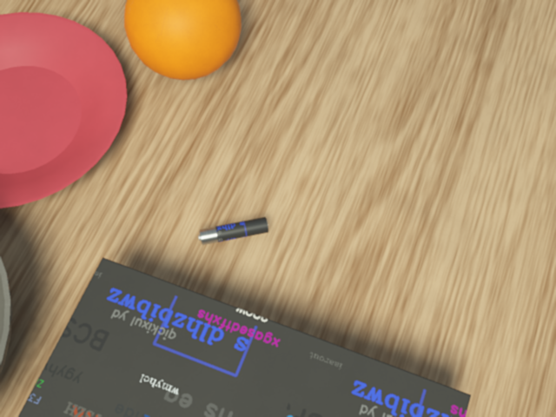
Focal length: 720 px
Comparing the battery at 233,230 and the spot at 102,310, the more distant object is the battery at 233,230.
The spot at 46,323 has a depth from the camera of 441mm.
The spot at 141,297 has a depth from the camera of 401mm.
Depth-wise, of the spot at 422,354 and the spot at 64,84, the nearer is the spot at 422,354.
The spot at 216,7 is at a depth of 469mm.
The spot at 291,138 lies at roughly 501mm from the camera.
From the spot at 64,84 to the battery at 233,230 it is 172mm.
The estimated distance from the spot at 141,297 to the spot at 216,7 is 197mm.
